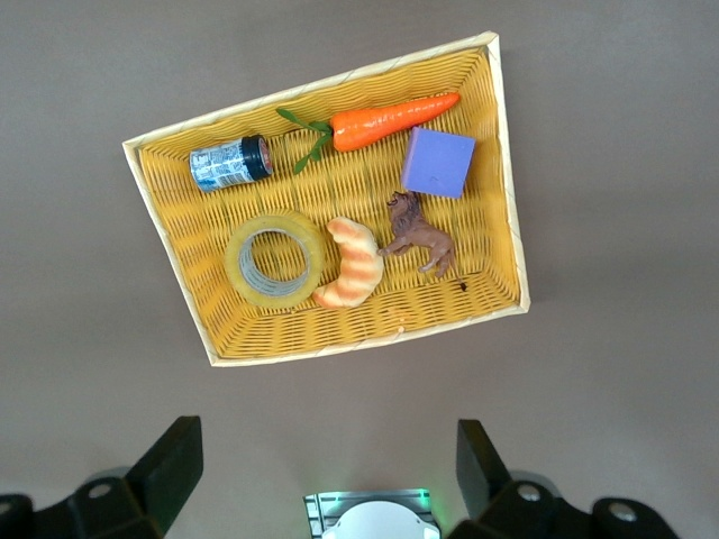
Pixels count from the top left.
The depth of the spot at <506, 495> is 104 mm.
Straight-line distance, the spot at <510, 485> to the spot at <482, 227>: 427 mm.
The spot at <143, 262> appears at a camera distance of 559 mm.
